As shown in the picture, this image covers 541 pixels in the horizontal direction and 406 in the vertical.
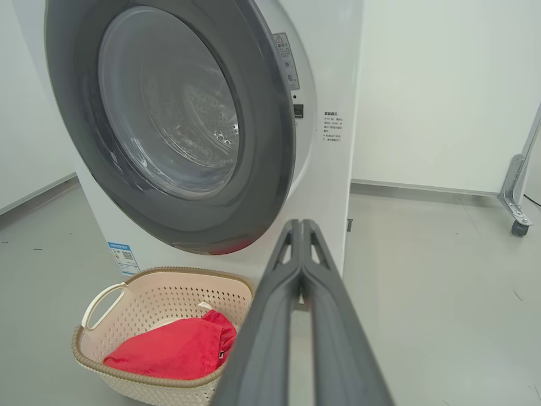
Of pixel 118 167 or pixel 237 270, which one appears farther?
pixel 237 270

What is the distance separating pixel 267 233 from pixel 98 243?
0.651 m

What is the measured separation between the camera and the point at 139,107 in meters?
0.517

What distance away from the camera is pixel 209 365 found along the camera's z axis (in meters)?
0.455

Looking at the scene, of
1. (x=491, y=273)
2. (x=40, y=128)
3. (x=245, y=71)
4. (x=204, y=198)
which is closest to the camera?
(x=245, y=71)

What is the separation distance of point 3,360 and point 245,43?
762mm

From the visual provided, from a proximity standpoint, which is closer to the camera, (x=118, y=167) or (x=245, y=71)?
(x=245, y=71)

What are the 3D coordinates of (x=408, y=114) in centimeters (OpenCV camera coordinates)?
(45.6, -29.3, 87.9)

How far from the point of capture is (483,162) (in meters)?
0.884

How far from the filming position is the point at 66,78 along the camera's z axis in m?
0.457

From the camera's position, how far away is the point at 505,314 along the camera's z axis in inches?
23.06

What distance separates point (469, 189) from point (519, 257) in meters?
0.298

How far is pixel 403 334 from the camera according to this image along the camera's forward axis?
56.3 cm

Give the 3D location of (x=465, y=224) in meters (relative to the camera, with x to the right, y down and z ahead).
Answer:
(0.662, 0.072, 0.891)

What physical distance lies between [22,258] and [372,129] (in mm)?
1183

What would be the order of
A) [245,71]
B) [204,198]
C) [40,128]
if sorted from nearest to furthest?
[245,71] → [204,198] → [40,128]

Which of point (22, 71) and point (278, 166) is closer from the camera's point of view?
point (278, 166)

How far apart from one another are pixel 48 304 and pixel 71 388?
0.893 feet

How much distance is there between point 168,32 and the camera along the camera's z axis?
41.7 cm

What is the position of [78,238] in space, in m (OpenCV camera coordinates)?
(-0.622, 0.117, 0.929)

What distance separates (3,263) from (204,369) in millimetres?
792

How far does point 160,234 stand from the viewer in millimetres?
524

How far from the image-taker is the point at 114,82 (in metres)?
0.483
